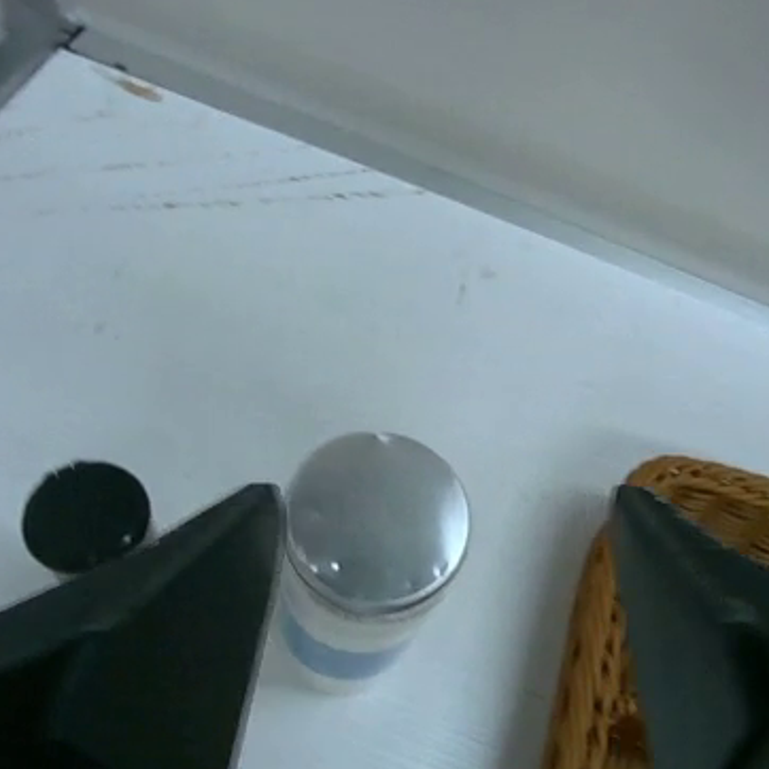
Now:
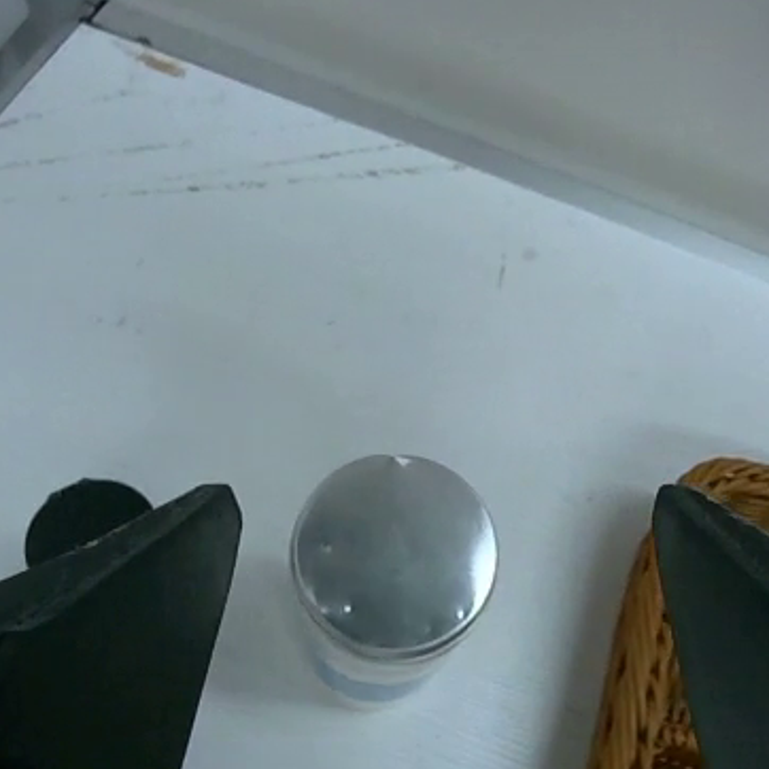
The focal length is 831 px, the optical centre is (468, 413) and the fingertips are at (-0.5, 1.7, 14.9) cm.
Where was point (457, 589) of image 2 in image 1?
[434, 550]
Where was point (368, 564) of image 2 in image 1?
[354, 526]
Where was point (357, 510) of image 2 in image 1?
[344, 480]
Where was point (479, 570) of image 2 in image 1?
[453, 534]
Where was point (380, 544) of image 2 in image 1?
[365, 509]
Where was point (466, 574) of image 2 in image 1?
[442, 537]
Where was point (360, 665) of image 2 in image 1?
[343, 627]
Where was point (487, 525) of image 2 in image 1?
[460, 495]
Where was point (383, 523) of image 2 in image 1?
[367, 491]
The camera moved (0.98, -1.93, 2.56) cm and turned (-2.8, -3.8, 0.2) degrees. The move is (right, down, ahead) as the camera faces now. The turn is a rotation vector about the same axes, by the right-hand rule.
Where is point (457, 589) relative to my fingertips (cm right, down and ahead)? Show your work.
Same point in image 1: (434, 550)
Lens distortion: small
Without the rotation = (434, 550) rotated by (2.8, 3.8, -0.2) degrees = (490, 509)
Parallax in y = 509 - 589 = -80 px
Pixels from centre = 509 - 413 = 96 px
Depth = (focal length · move down - pixels from centre · move ahead) / parallax = (831 · (-1.93) - 96 · 2.56) / (-80) = (-1603.83 - 245.76) / (-80) = -1849.59 / (-80) = 23.1 cm
Right of the camera = (x - centre x) · depth / focal length = (457 - 468) · 23.1 / 831 = -0.3 cm
Down from the camera = (y - centre y) · depth / focal length = (589 - 413) · 23.1 / 831 = 4.9 cm
From the fingertips = (right, down, depth) - fingertips = (-0.3, 4.9, 23.1) - (-0.5, 1.7, 14.9) = (0.2, 3.2, 8.2) cm
Between the fingers? no
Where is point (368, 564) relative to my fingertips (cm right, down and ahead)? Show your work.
Same point in image 1: (354, 526)
Lens distortion: small
Without the rotation = (354, 526) rotated by (2.8, 3.8, -0.2) degrees = (411, 485)
Parallax in y = 485 - 564 = -79 px
Pixels from centre = 485 - 413 = 72 px
Depth = (focal length · move down - pixels from centre · move ahead) / parallax = (831 · (-1.93) - 72 · 2.56) / (-79) = (-1603.83 - 184.32) / (-79) = -1788.15 / (-79) = 22.6 cm
Right of the camera = (x - centre x) · depth / focal length = (368 - 468) · 22.6 / 831 = -2.7 cm
Down from the camera = (y - centre y) · depth / focal length = (564 - 413) · 22.6 / 831 = 4.1 cm
From the fingertips = (right, down, depth) - fingertips = (-2.7, 4.1, 22.6) - (-0.5, 1.7, 14.9) = (-2.2, 2.4, 7.7) cm
Between the fingers? no
